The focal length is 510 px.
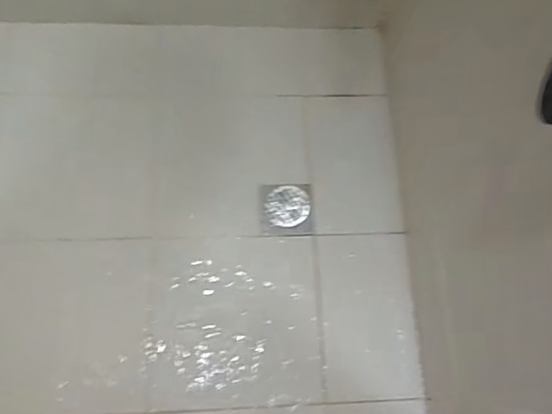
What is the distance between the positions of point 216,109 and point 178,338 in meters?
0.45

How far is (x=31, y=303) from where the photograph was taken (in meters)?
0.91

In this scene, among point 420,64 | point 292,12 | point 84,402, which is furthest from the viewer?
point 292,12

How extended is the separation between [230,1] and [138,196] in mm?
474

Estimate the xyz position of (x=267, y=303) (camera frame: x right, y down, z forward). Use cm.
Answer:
(-1.6, 17.6, 92.0)

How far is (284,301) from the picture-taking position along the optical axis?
925mm

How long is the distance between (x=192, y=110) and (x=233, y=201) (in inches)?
8.41

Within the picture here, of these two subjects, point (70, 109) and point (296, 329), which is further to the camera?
point (70, 109)

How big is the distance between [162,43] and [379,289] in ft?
2.13

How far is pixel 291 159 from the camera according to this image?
1.00m

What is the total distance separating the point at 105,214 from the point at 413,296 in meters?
0.60

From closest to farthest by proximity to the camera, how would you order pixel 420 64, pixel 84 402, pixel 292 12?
1. pixel 84 402
2. pixel 420 64
3. pixel 292 12

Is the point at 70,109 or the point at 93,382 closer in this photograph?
the point at 93,382

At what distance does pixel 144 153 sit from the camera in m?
1.01

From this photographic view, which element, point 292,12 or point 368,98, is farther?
point 292,12

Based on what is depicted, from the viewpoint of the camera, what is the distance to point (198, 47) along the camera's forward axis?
41.21 inches

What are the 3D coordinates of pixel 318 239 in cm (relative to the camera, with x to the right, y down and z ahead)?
(8.2, 6.2, 96.0)

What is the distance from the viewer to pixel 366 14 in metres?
1.05

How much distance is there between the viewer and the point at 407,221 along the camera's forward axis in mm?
963

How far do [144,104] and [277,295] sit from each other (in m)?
0.47

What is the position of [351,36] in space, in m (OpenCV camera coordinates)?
(0.158, -0.355, 1.056)

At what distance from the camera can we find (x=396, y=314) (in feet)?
2.96

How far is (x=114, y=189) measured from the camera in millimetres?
991
